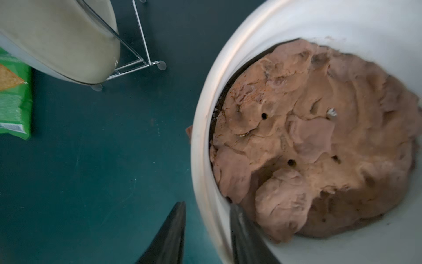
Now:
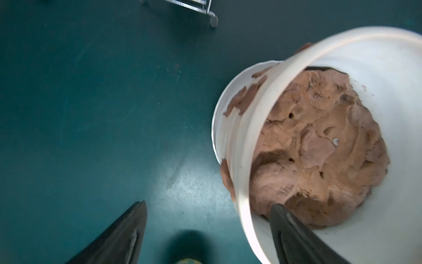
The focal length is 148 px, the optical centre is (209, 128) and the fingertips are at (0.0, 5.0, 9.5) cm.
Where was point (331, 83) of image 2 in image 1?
[288, 57]
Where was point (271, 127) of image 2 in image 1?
[248, 141]
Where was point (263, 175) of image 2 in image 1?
[263, 201]
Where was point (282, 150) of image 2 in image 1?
[273, 157]
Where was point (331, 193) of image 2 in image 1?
[365, 172]
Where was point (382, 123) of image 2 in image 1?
[378, 59]
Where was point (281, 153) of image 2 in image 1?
[276, 161]
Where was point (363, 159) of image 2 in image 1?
[380, 113]
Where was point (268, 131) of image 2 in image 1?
[248, 146]
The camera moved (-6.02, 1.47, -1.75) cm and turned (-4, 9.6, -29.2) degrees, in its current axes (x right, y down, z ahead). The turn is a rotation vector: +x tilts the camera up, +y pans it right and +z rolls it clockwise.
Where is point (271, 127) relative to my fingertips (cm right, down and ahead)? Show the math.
In image 1: (248, 141)
Lens distortion: small
Corrected for the turn = (248, 141) rotated by (4, -9.6, 29.2) degrees = (215, 142)
Disparity in x = 215 - 271 = -56 px
Pixels from centre = 215 - 209 = 6 px
Depth = (focal length * move right - pixels from centre * move ahead) / disparity = (148 * (-6.02) - 6 * (-1.75)) / (-56) = (-890.96 - (-10.5)) / (-56) = -880.46 / (-56) = 15.7 cm
Right of the camera = (x - centre x) * depth / focal length = (271 - 209) * 15.7 / 148 = 6.6 cm
Down from the camera = (y - centre y) * depth / focal length = (127 - 128) * 15.7 / 148 = -0.1 cm
Offset = (right, down, depth) - fingertips = (6.6, -0.1, 15.7) - (0.0, 5.0, 9.5) = (6.6, -5.1, 6.2) cm
Is that point where the fingertips would close? no
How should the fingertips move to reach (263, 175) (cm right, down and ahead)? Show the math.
In image 1: (263, 201)
Lens distortion: small
Corrected for the turn = (263, 201) rotated by (4, -9.6, 29.2) degrees = (199, 197)
Disparity in x = 199 - 263 = -64 px
Pixels from centre = 199 - 209 = -10 px
Depth = (focal length * move right - pixels from centre * move ahead) / disparity = (148 * (-6.02) - (-10) * (-1.75)) / (-64) = (-890.96 - 17.5) / (-64) = -908.46 / (-64) = 14.2 cm
Right of the camera: about 5.2 cm
Down from the camera: about 4.2 cm
Offset = (right, down, depth) - fingertips = (5.2, 4.2, 14.2) - (0.0, 5.0, 9.5) = (5.2, -0.8, 4.7) cm
Is that point where the fingertips would close? no
